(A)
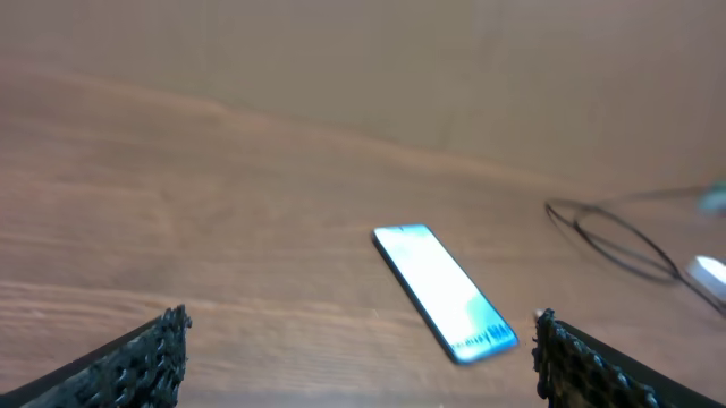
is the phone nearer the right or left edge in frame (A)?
Right.
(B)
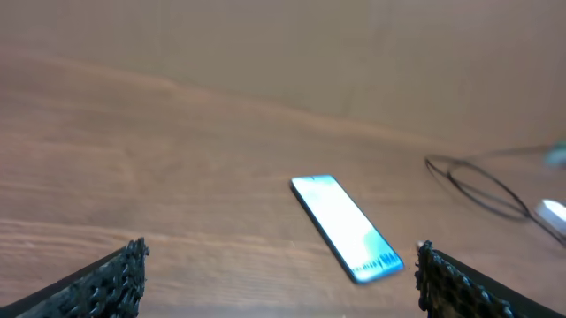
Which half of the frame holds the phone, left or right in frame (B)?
Right.
